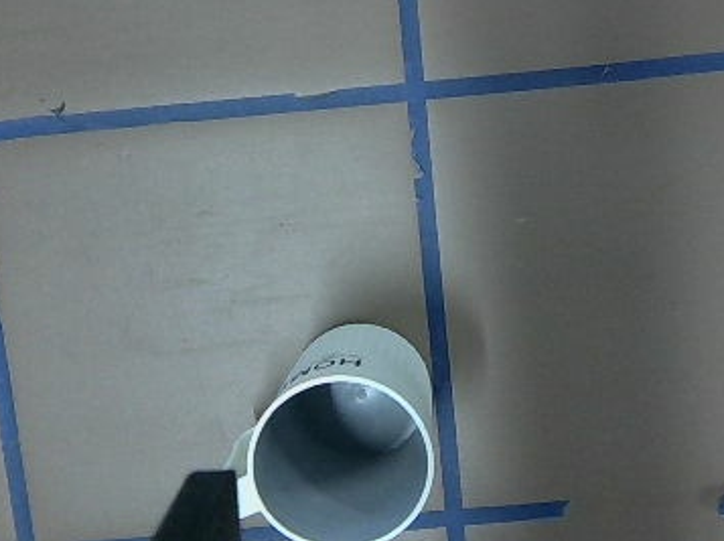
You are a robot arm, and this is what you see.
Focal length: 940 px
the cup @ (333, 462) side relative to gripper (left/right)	left
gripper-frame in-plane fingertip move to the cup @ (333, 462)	left: 7.5 centimetres, then down: 14.3 centimetres
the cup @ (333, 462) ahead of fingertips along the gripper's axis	32.6 centimetres
